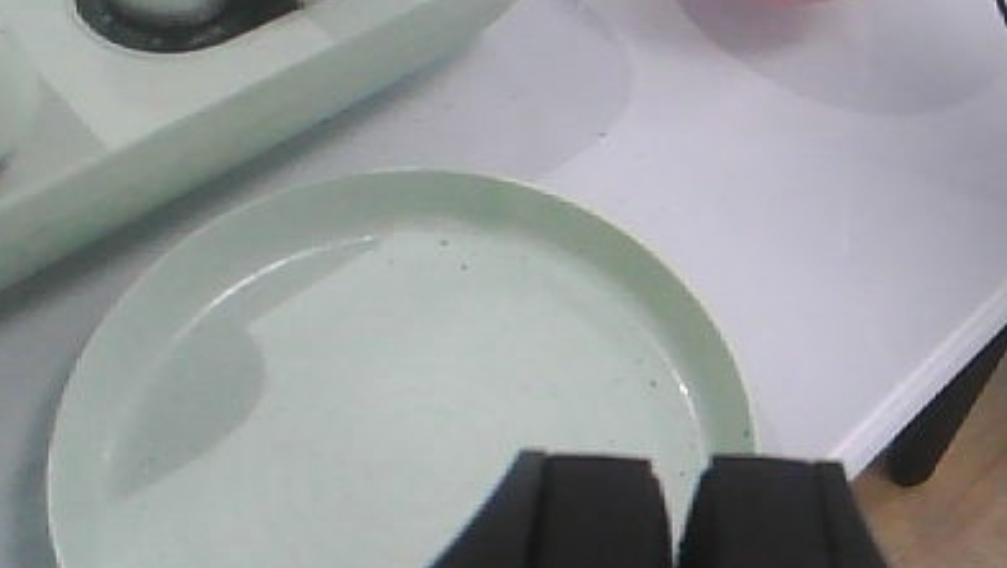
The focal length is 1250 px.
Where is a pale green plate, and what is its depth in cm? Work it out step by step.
Pixel: (376, 418)
Edges: (51, 545), (676, 278)
Size in pixels = √((676 - 51)² + (545 - 278)²) = 680 px
Physical size ≈ 18.4 cm
Distance = focal length × physical size / size in pixels = 1250 × 18.4 / 680 = 33.8 cm
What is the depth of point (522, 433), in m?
0.365
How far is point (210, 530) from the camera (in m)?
0.330
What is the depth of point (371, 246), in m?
0.393
